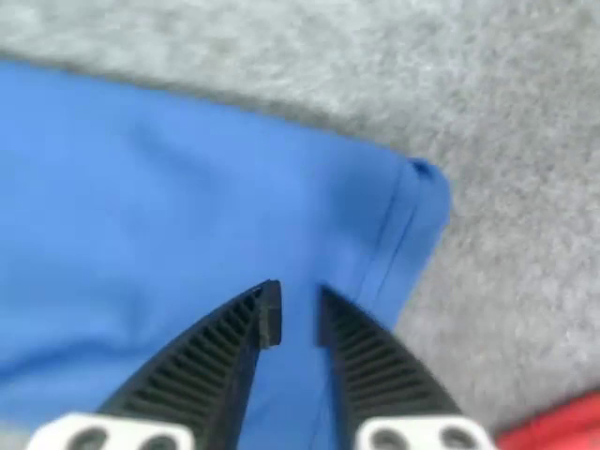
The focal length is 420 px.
Which of the spot at pixel <258, 287> and the spot at pixel <563, 112> is at the front, depth-wise? the spot at pixel <258, 287>
Which of the spot at pixel <35, 375> and the spot at pixel <398, 370> is at the front, depth-wise? the spot at pixel <398, 370>
Has the spot at pixel <117, 148> got more than 7 centimeters of space between it and the camera? yes
Could you estimate how far the spot at pixel <7, 129> is from the camera? approx. 15 centimeters
Estimate the distance from the camera to the spot at pixel <387, 97>. approx. 15 centimeters
